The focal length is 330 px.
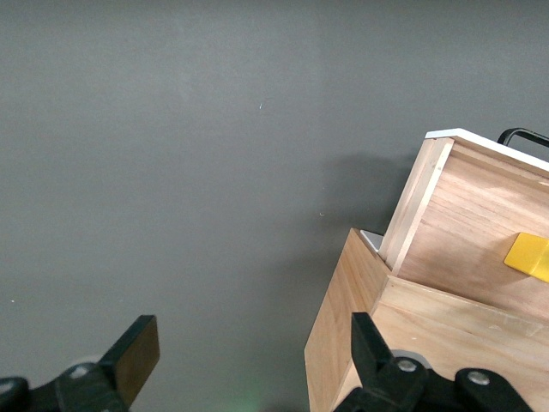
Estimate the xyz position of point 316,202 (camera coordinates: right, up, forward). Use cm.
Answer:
(6.6, 1.1, 56.7)

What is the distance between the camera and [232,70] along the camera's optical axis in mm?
519

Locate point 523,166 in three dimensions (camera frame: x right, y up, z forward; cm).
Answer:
(27.9, 4.9, 37.2)

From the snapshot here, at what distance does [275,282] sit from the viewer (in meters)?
0.603

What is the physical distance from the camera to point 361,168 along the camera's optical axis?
552 millimetres

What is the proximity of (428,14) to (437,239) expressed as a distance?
0.339 metres

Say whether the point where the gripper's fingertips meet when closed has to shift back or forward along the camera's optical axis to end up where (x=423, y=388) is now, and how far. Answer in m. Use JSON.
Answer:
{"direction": "back", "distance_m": 0.068}

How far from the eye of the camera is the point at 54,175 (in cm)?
56.3

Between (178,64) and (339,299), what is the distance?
0.444m

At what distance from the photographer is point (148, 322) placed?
0.141m

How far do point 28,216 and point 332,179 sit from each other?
0.535 metres

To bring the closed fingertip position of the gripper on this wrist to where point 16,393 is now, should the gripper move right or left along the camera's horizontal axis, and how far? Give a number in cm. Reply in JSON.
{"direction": "left", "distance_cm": 6.4}

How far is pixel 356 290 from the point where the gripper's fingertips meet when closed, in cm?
31.8

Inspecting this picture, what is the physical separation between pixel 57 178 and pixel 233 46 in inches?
14.59

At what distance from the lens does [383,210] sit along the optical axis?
0.568 metres

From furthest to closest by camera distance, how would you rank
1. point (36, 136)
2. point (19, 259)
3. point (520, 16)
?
point (19, 259) → point (36, 136) → point (520, 16)

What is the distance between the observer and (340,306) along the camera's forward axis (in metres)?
0.500

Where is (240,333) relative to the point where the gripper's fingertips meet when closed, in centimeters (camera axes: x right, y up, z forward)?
(-5.9, -17.2, 46.5)

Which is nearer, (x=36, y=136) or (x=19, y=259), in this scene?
(x=36, y=136)

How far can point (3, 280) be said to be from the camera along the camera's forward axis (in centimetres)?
61.1

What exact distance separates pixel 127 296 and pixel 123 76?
1.262 feet

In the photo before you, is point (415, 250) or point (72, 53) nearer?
point (415, 250)

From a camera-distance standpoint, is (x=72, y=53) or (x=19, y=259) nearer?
(x=72, y=53)

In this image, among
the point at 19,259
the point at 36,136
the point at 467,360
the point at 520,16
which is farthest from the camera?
the point at 19,259

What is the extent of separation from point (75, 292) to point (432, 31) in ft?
2.473

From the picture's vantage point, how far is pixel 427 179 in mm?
392

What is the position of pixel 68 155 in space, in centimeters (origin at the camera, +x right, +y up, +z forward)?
(-35.1, 9.1, 55.4)
